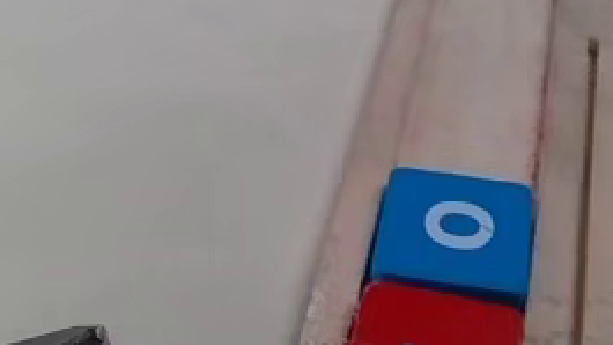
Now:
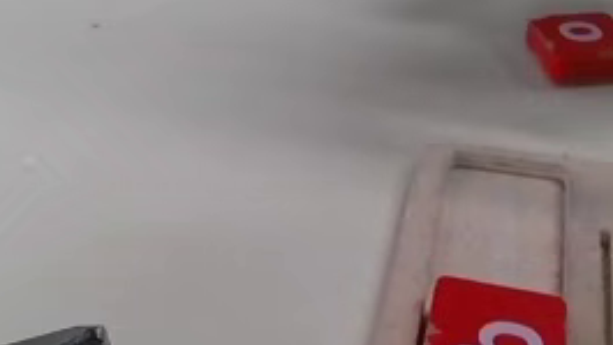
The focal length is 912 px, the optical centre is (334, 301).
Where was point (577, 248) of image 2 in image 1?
[563, 53]
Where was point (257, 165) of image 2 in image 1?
out of view
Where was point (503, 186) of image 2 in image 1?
out of view
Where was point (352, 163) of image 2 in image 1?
out of view
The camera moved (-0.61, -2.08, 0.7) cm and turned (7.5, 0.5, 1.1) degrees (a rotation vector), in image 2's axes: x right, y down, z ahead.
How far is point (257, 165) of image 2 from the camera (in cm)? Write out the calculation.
Same point in image 1: out of view, so can't triangulate
Depth ~ 25.5 cm
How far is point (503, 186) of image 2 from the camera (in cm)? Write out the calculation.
Same point in image 1: out of view, so can't triangulate
Depth ~ 25.2 cm
